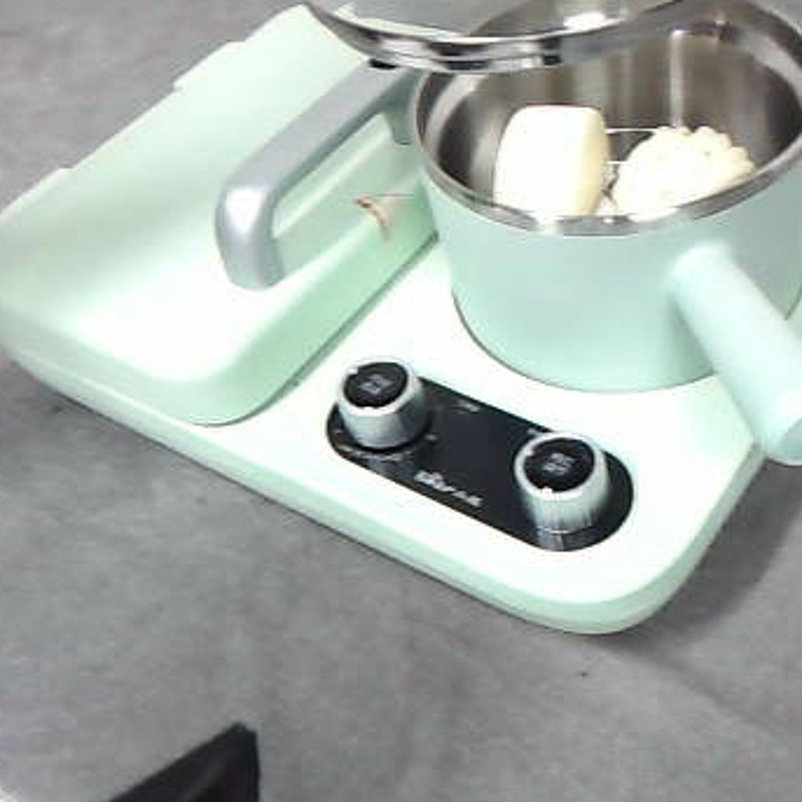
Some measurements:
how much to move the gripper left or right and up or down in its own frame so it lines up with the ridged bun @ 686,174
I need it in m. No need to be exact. right by 0.05 meters and up by 0.04 meters
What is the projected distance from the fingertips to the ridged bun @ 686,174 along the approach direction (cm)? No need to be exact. 32 centimeters
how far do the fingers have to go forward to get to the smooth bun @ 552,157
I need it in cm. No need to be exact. 33 centimeters
